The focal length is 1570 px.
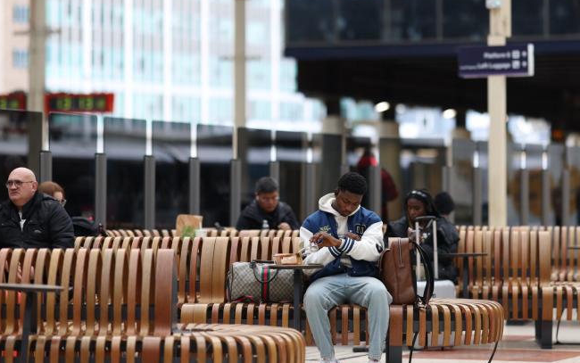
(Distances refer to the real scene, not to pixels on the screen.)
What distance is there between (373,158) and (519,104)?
2369 cm

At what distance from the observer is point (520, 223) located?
1038 inches

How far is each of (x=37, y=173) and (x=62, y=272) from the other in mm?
8905

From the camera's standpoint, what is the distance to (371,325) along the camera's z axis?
1098cm

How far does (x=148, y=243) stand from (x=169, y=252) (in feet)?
15.0

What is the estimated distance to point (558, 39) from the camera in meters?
31.8

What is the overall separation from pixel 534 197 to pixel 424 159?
2911 mm

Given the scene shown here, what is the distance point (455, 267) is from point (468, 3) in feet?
60.5

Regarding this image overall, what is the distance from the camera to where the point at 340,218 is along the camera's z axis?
440 inches

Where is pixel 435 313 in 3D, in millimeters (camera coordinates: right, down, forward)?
(1047, 948, 11239)

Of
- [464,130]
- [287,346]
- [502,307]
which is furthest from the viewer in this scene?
[464,130]

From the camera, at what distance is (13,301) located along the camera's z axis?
9.21 metres

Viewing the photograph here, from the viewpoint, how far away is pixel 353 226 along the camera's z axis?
1116 centimetres

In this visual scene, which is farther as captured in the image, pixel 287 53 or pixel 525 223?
pixel 287 53

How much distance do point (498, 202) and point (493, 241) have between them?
4258mm

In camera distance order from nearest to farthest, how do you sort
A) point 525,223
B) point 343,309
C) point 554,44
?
point 343,309 < point 525,223 < point 554,44

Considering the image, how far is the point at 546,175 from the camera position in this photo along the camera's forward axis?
89.1 ft

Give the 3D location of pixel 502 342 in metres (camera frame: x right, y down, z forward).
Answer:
(2.00, 1.52, 14.72)

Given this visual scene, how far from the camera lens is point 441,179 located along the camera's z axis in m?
25.1

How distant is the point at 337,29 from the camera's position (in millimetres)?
33565

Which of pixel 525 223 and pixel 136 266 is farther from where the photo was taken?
pixel 525 223

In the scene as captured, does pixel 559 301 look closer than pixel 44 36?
Yes

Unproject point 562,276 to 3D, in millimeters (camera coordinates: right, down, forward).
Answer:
(2970, 1031, 17022)
